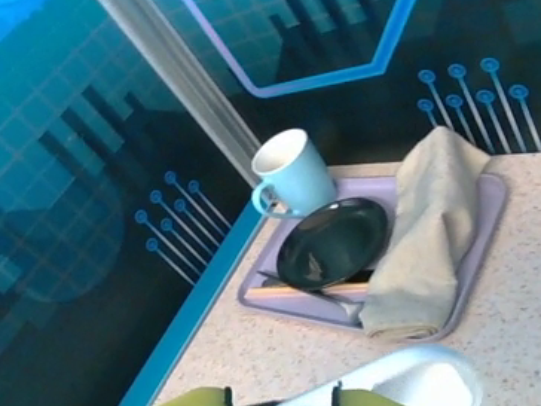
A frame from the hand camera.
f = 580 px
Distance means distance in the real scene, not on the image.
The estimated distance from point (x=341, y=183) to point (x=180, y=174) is 23.5 centimeters.
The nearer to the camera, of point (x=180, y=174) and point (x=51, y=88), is point (x=51, y=88).
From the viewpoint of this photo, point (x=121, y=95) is 79.0 centimeters away.
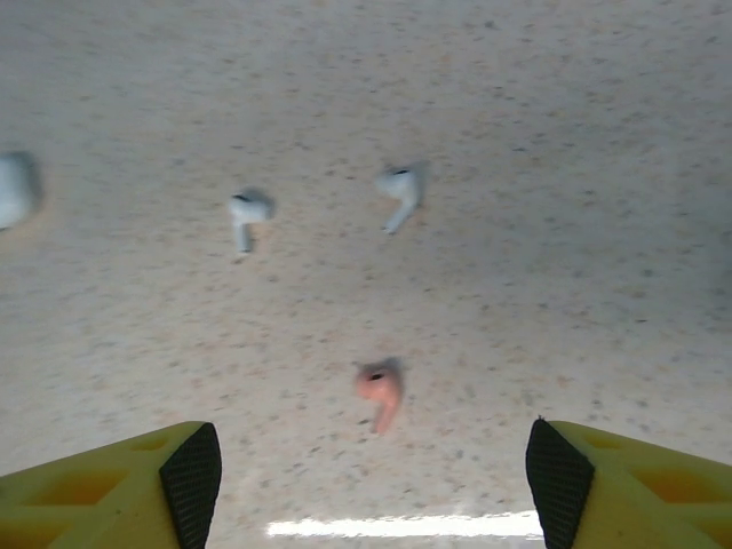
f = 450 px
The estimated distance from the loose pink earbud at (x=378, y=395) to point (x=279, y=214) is 11.1 centimeters.
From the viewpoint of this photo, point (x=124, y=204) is 27.5 centimeters away.
